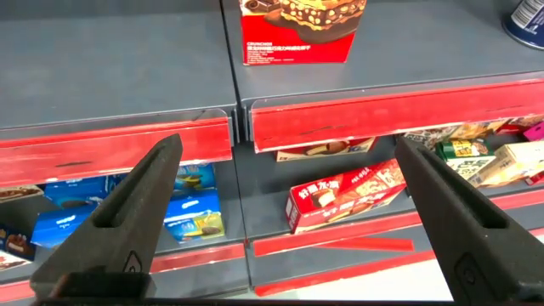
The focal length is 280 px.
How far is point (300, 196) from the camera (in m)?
0.53
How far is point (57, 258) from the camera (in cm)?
6.8
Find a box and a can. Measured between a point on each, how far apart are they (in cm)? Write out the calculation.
Box: at (297, 31), depth ≈ 23.4 cm
Can: at (522, 25), depth ≈ 29.9 cm
Offset across the image ≈ 25.1 cm
Depth offset = 29.9 - 23.4 = 6.5 cm
Total distance = √(offset across the image² + depth offset²) = √(25.1² + 6.5²) = 25.9 cm
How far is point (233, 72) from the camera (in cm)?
25.6
